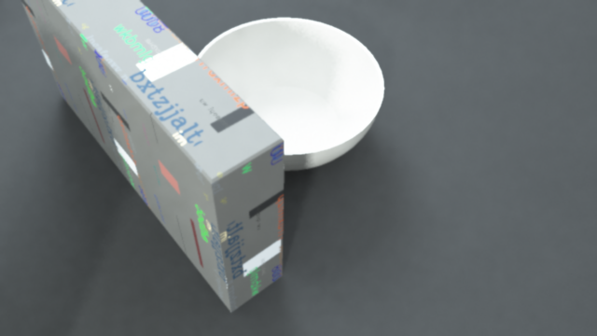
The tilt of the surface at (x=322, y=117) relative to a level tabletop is 0°.
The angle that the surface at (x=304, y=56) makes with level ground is 57°.
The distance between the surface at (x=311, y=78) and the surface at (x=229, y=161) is 0.159 metres.
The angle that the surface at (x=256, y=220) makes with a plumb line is 0°.
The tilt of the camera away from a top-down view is 38°.
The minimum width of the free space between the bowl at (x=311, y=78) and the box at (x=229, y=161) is 0.010 metres.
